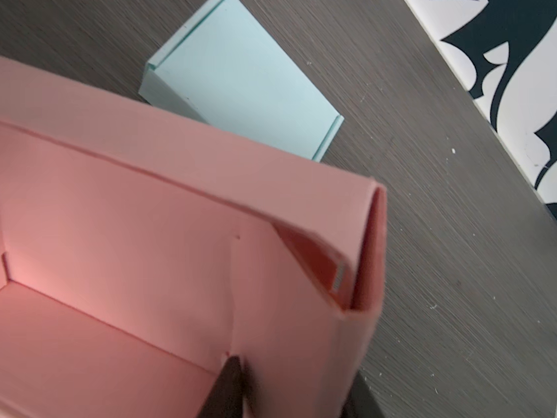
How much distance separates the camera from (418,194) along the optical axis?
1.404 feet

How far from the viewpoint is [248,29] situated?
0.914 ft

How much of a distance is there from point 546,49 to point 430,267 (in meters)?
0.341

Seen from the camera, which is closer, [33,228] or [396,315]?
[33,228]

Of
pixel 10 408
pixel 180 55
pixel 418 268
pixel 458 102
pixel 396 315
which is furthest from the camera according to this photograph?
pixel 458 102

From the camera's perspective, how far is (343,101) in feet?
1.248

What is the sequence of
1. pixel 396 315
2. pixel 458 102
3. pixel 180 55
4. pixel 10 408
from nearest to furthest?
pixel 10 408 < pixel 180 55 < pixel 396 315 < pixel 458 102

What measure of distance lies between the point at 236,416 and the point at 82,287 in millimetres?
102

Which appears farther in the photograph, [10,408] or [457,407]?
[457,407]

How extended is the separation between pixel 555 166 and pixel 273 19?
56.2 cm

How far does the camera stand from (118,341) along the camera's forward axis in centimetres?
14.7

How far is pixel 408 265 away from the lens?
1.333 ft

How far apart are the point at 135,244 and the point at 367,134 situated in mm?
325

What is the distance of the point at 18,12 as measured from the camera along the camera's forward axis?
9.37 inches

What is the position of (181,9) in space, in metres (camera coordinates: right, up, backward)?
(-0.089, 0.171, -0.295)

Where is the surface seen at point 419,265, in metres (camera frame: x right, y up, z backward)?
(0.177, -0.065, -0.416)

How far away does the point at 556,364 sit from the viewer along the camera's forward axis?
55.7 cm

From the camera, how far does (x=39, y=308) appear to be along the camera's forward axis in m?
0.153

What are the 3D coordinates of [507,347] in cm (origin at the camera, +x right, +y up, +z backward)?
(33.5, -18.8, -49.0)

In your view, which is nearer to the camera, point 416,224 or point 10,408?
point 10,408

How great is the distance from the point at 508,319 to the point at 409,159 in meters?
0.287

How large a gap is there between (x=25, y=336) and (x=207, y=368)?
0.246 feet

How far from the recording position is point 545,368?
538 mm
